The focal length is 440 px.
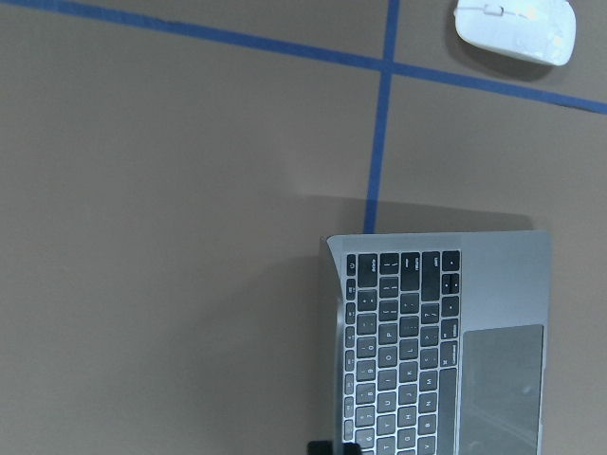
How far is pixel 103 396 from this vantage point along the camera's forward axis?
340 mm

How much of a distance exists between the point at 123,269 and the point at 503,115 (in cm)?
34.5

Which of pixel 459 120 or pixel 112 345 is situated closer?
pixel 112 345

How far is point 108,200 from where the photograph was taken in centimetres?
33.5

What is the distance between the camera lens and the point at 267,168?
0.356m

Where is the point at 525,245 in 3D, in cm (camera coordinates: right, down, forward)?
(18.6, 1.3, 36.8)

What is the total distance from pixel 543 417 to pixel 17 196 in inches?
19.03

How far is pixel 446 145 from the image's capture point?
0.382 meters

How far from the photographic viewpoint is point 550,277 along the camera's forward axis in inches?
14.91

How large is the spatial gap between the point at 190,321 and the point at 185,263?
0.047 m

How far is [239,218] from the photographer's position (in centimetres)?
35.3

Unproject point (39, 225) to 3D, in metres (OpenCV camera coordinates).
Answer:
(-0.196, -0.003, 0.327)

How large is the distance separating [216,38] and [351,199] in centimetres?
16.7

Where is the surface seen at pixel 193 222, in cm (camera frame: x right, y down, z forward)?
(-8.6, -0.6, 34.7)

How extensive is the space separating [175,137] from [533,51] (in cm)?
30.3

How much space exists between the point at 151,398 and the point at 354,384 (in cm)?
15.9

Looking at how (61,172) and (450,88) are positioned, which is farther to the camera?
(450,88)

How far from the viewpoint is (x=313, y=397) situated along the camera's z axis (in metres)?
0.369

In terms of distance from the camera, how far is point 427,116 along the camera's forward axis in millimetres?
378

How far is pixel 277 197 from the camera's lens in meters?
0.358
